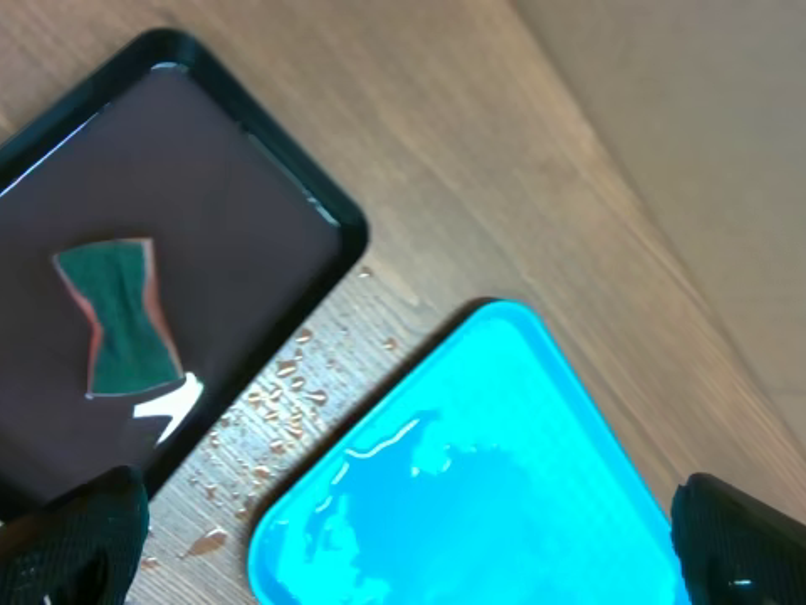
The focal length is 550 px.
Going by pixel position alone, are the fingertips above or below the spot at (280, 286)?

below

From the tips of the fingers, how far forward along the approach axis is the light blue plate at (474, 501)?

0.269 metres

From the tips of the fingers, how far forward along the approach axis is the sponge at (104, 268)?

0.220 metres

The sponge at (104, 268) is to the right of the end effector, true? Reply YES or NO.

NO

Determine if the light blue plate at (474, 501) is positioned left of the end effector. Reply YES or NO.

NO

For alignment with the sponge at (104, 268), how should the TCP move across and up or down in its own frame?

0.178 metres left and 0.047 metres down

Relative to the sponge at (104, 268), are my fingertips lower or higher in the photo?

lower

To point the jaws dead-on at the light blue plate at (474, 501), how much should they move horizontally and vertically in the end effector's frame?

0.052 metres right and 0.279 metres down

